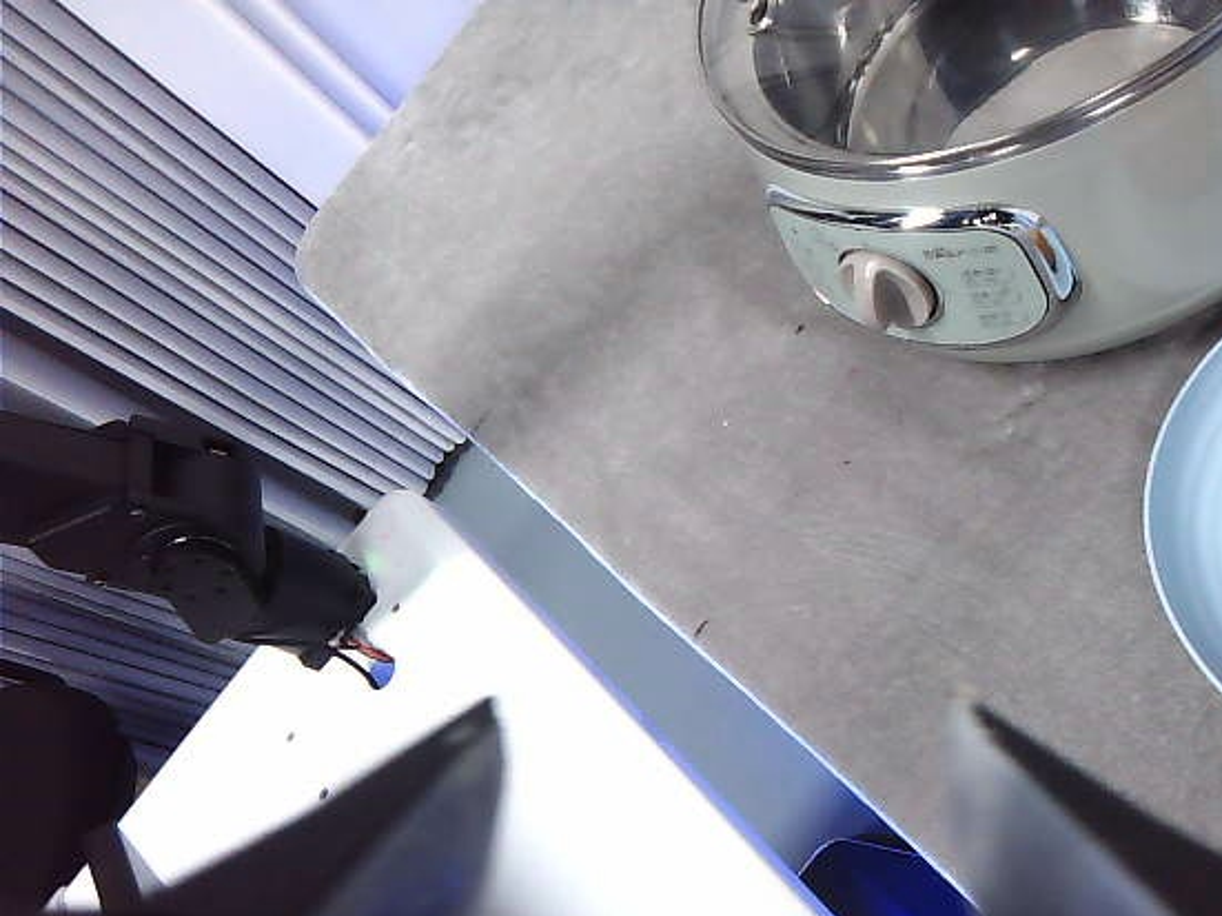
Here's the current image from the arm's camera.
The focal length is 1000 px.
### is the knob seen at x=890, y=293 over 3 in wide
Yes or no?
No

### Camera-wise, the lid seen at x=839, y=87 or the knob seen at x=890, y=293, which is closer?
That would be the knob.

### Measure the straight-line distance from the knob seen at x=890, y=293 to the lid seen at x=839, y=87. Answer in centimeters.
roughly 13.9 cm

